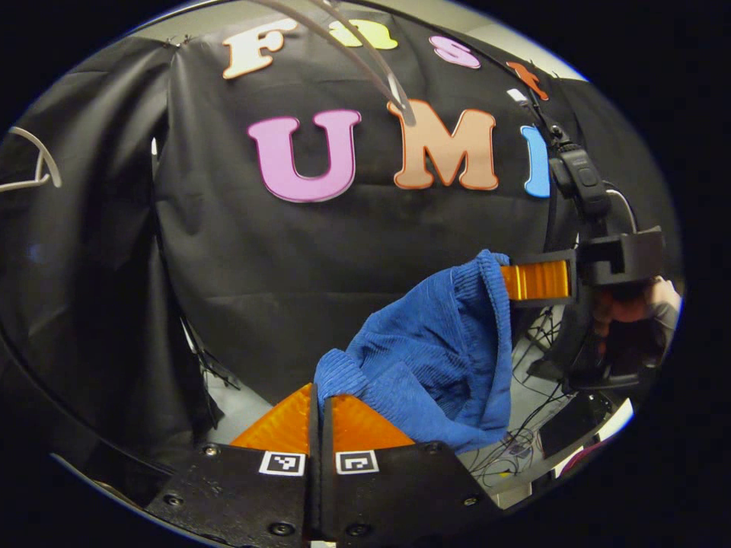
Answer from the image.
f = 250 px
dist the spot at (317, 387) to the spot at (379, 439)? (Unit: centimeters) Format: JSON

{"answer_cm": 5.7}

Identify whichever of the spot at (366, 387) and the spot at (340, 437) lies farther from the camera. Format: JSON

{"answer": "spot at (366, 387)"}

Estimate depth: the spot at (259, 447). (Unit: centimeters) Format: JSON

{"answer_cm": 6.3}

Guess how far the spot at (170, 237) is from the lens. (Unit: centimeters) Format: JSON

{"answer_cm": 49.1}

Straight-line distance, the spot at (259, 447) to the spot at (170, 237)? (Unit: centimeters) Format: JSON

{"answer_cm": 66.9}

